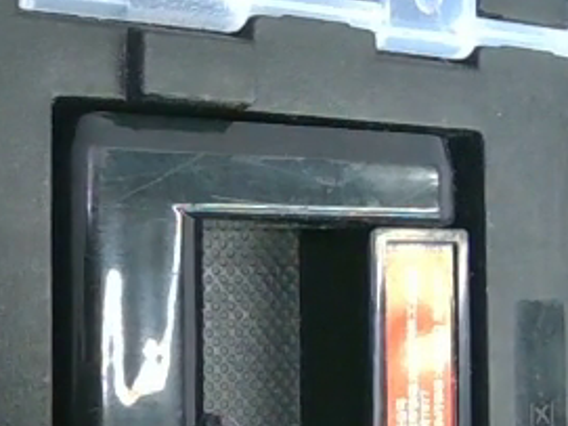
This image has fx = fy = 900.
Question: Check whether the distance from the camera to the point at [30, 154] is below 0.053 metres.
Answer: No

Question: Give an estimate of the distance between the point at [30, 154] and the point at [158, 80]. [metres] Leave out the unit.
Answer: 0.023

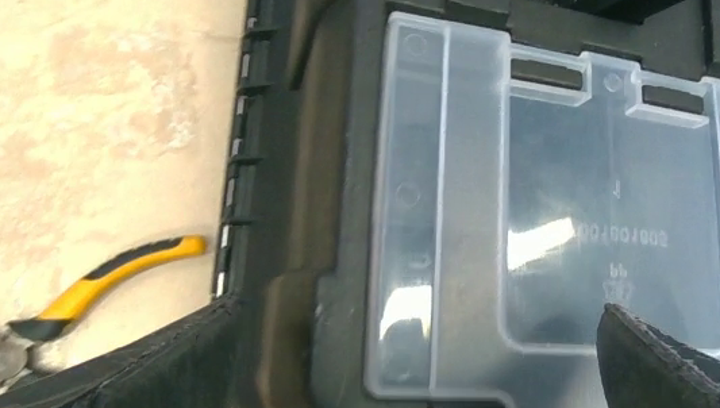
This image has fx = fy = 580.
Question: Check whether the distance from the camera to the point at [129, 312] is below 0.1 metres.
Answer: No

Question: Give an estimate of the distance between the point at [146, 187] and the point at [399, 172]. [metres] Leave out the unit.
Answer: 0.230

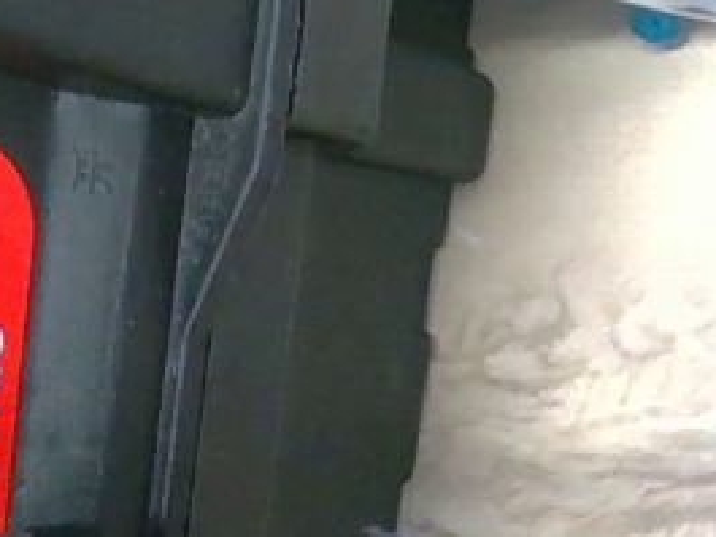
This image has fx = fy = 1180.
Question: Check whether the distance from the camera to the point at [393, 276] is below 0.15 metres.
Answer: No

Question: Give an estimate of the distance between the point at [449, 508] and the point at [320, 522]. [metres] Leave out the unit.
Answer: 0.050

